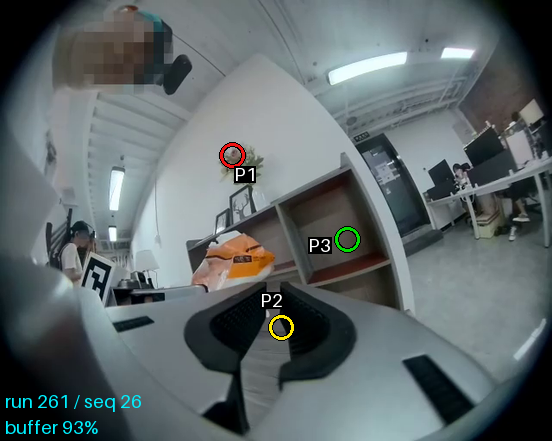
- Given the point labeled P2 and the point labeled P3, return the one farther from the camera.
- The point labeled P2.
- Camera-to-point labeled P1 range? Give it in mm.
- 458 millimetres.
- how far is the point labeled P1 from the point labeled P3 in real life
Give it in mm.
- About 533 millimetres, straight-line.
